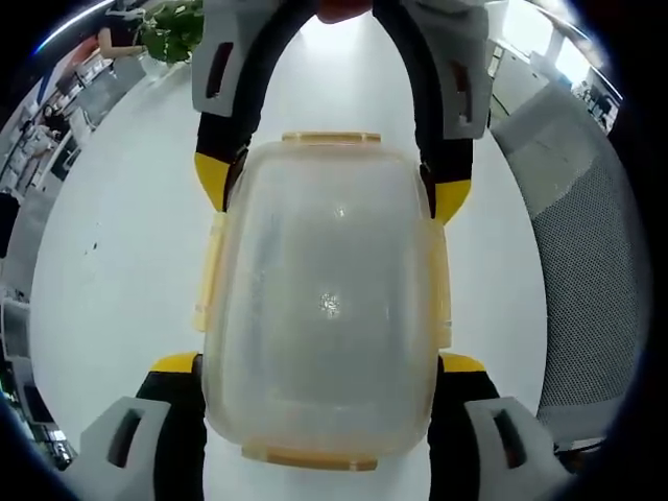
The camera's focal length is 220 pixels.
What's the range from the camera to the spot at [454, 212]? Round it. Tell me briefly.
Estimated at 11 cm.
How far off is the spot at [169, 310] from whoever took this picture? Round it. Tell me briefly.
It's about 16 cm away.
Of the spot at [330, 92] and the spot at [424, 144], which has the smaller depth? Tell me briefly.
The spot at [424, 144] is closer to the camera.
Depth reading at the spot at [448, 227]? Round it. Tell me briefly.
About 18 cm from the camera.
